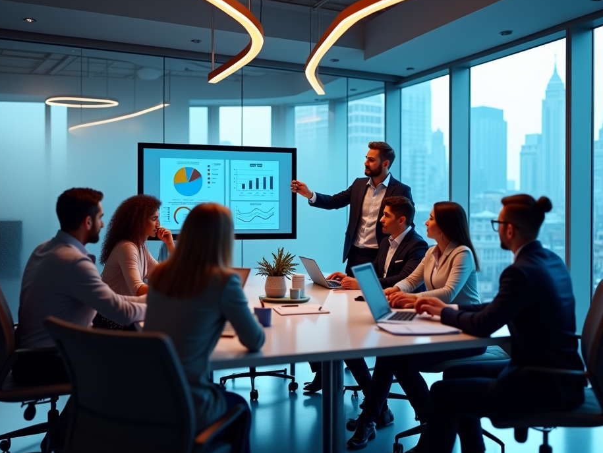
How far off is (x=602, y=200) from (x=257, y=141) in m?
3.43

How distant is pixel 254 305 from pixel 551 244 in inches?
126

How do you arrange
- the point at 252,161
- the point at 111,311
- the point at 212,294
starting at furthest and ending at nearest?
the point at 252,161 → the point at 111,311 → the point at 212,294

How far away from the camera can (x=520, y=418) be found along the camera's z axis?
7.63 feet

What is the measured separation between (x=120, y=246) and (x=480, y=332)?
79.9 inches

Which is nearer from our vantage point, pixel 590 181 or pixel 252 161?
pixel 590 181

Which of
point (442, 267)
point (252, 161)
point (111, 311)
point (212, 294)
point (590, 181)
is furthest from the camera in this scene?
point (252, 161)

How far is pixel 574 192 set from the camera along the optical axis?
4939 mm

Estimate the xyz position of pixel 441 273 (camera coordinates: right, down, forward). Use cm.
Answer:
(75, 25, 320)

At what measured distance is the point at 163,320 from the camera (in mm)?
2010

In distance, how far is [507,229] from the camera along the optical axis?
2.49 m

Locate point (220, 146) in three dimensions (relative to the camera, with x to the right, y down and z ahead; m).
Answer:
(-0.80, -0.79, 5.84)

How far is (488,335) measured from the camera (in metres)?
2.43

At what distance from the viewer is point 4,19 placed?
16.9ft

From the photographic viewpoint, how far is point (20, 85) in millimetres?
5528

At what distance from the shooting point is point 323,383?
104 inches

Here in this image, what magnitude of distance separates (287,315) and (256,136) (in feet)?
12.8

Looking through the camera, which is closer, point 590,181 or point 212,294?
point 212,294

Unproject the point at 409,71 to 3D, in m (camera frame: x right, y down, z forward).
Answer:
(1.25, -1.79, 6.84)

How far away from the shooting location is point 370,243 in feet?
15.4

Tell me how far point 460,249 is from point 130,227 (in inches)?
73.9

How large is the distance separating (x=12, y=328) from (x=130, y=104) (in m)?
3.76
